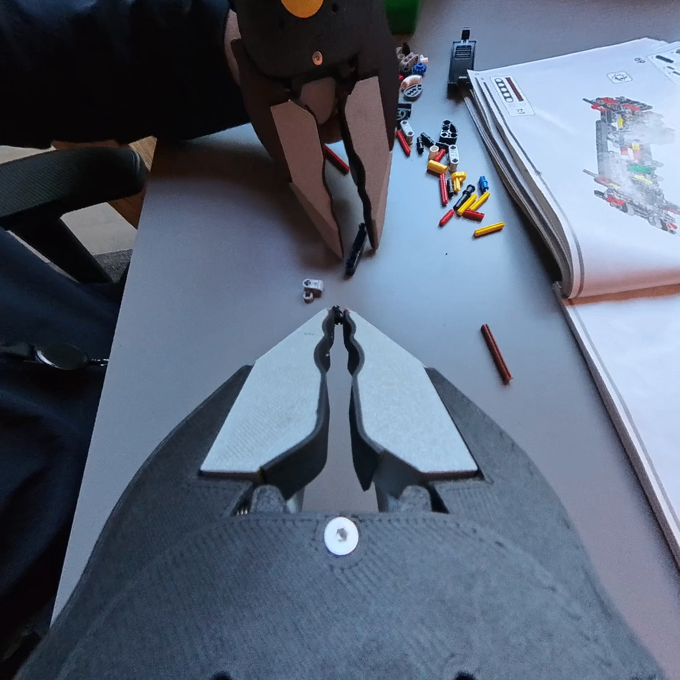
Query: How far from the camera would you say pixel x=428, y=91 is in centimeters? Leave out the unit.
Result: 29.2
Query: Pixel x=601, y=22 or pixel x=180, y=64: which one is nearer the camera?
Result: pixel x=180, y=64
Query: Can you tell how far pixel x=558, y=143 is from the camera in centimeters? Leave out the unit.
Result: 22.9
